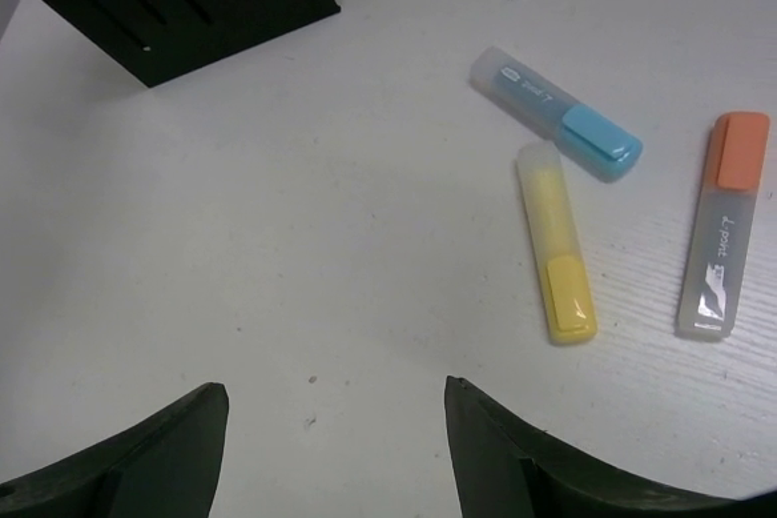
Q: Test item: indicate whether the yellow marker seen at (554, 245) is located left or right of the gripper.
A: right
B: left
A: A: right
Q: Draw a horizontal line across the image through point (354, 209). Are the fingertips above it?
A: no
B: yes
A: A: no
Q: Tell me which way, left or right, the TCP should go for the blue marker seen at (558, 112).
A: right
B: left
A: A: right
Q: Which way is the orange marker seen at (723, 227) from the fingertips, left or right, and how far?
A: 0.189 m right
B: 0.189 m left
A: A: 0.189 m right
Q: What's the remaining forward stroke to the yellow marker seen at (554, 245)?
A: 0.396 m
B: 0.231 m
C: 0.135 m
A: C: 0.135 m
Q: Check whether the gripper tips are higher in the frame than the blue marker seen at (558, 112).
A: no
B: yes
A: A: no
